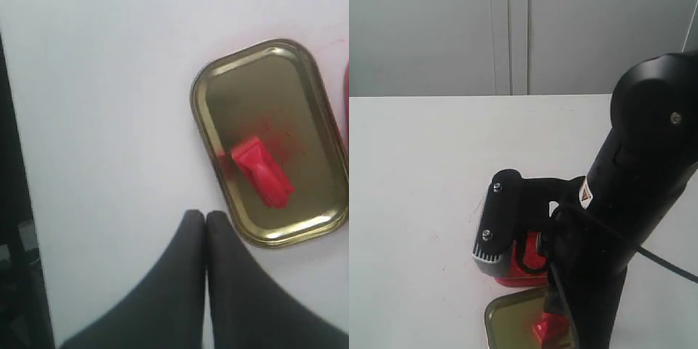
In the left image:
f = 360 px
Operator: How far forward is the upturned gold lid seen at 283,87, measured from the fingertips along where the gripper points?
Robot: 15.1 cm
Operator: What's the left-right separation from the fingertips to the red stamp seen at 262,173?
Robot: Right: 4.4 cm
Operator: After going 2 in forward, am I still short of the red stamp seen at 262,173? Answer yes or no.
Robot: Yes
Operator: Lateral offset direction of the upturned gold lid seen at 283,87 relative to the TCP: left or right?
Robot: Right
